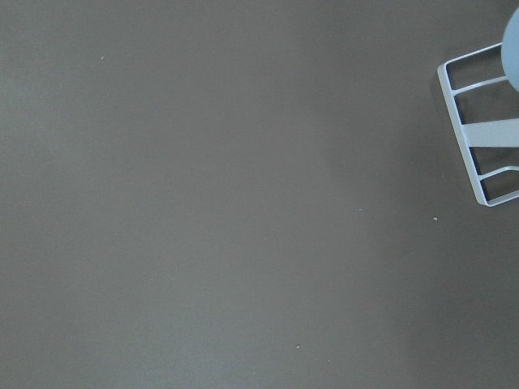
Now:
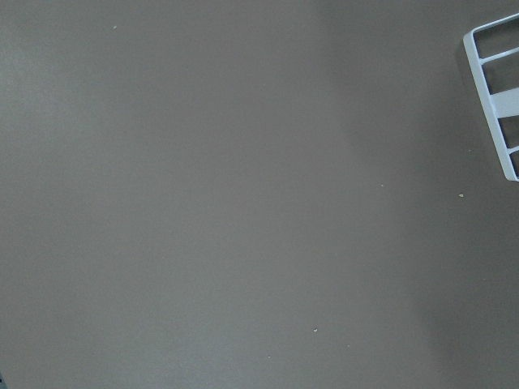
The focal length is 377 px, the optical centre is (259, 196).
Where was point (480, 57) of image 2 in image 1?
[453, 88]
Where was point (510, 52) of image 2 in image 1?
[481, 83]
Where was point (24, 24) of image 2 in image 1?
[13, 54]
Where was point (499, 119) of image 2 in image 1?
[471, 148]
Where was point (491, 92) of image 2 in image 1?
[462, 122]
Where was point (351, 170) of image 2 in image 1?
[331, 195]
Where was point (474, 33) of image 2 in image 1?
[447, 65]
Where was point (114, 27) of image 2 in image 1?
[101, 57]
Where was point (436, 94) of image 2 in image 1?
[412, 123]
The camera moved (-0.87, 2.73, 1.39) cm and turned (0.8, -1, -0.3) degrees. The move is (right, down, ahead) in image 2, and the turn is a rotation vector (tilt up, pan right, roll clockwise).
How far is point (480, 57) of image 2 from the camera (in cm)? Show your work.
In image 1: (453, 88)
Lens distortion: small
Corrected for the turn = (453, 88) rotated by (-0.8, 1, 0.3) degrees = (461, 94)
Shift in y = 94 − 57 = 37 px
Pixels from centre = 94 − 196 = -102 px
Depth = (focal length × move down − pixels from centre × move ahead) ÷ shift = (377 × 2.73 − (-102) × 1.39) ÷ 37 = (1029.21 − (-141.78)) ÷ 37 = 1170.99 ÷ 37 = 31.6 cm
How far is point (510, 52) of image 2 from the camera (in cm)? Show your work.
In image 1: (481, 83)
Lens distortion: small
Corrected for the turn = (481, 83) rotated by (-0.8, 1, 0.3) degrees = (490, 89)
Shift in y = 89 − 52 = 37 px
Pixels from centre = 89 − 196 = -107 px
Depth = (focal length × move down − pixels from centre × move ahead) ÷ shift = (377 × 2.73 − (-107) × 1.39) ÷ 37 = (1029.21 − (-148.73)) ÷ 37 = 1177.94 ÷ 37 = 31.8 cm
